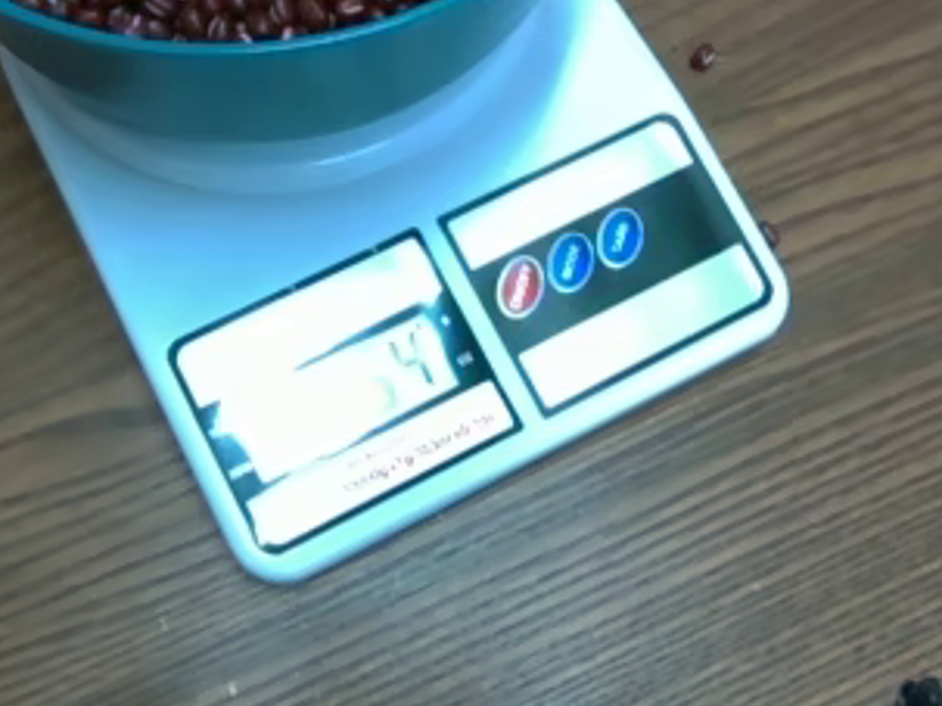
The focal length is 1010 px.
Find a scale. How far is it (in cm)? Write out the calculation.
Location: (418, 287)
Opposite edges: (125, 329), (656, 63)
Apparent span = sqrt((656 - 125)^2 + (329 - 63)^2) = 594 px
Real span ≈ 15.1 cm
Depth = focal length * real span / apparent span = 1010 * 15.1 / 594 = 25.7 cm
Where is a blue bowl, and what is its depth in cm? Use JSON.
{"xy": [309, 85], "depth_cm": 18.8}
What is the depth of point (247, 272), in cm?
24.4
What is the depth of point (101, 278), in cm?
24.7
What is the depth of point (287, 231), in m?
0.247
